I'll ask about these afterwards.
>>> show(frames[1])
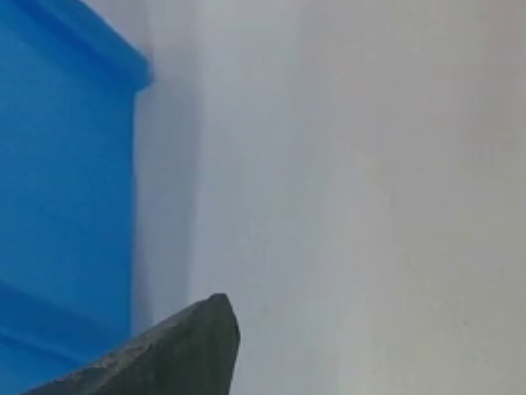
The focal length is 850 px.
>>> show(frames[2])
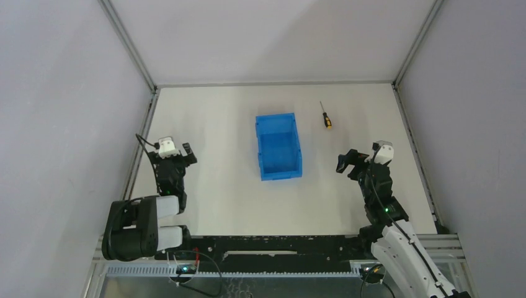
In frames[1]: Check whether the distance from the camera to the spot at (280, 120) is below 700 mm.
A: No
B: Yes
B
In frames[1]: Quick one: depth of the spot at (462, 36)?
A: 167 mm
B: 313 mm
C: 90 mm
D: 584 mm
B
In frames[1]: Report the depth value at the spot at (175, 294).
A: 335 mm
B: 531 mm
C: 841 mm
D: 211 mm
A
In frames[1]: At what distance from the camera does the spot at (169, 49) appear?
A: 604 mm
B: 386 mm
B
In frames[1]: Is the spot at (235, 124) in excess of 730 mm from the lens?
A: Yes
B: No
B
